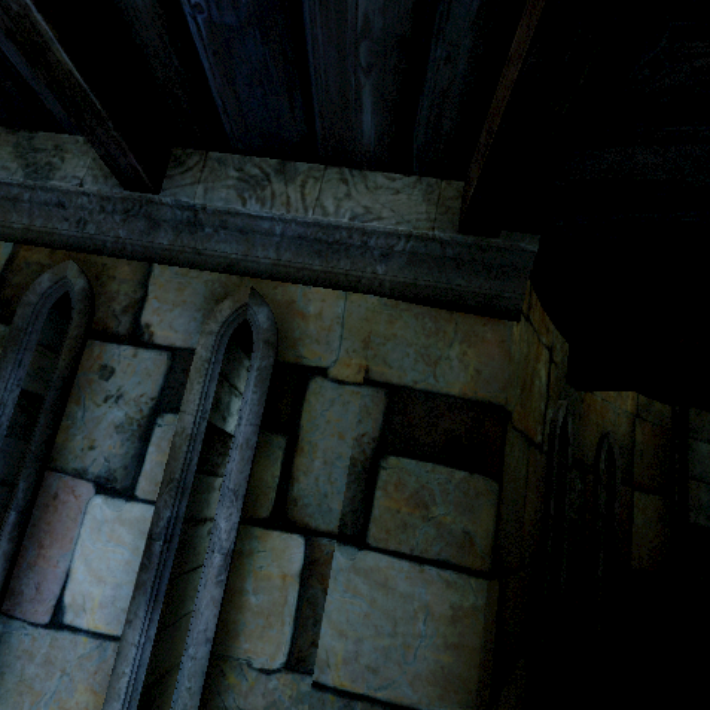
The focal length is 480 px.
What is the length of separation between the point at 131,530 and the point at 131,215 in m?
1.56

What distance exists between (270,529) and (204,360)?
33.1 inches

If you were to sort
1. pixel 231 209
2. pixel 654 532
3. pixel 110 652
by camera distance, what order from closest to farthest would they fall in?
pixel 110 652, pixel 231 209, pixel 654 532

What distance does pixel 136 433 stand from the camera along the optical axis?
219cm

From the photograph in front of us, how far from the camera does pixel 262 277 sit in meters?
2.42

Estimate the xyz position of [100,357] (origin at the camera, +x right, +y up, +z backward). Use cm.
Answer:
(-127, -2, -230)

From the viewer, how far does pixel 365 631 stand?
195cm

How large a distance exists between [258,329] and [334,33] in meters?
1.23

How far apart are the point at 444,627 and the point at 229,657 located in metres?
0.91

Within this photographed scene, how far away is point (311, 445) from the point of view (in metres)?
2.18

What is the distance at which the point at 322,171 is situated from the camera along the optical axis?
2397 mm

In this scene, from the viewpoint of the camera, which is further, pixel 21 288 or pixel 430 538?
pixel 21 288

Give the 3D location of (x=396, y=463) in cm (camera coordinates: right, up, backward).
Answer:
(19, -50, -216)

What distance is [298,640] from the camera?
6.35 ft

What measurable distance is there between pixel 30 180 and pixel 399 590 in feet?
8.81

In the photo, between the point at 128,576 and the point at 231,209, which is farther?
the point at 231,209

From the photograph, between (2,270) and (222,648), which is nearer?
(222,648)

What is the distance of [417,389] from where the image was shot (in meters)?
2.26

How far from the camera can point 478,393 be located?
7.44 feet

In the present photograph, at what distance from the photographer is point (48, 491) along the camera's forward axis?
211 cm

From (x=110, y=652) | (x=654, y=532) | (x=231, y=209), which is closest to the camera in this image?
(x=110, y=652)

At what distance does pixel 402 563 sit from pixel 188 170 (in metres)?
2.14

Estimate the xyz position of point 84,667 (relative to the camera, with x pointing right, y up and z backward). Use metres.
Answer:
(-1.15, -1.33, -1.90)
